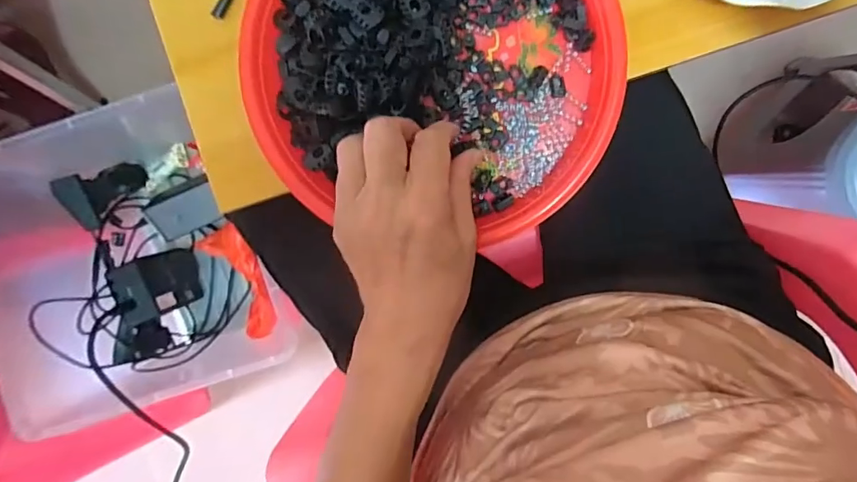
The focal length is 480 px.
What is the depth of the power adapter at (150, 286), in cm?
58.9
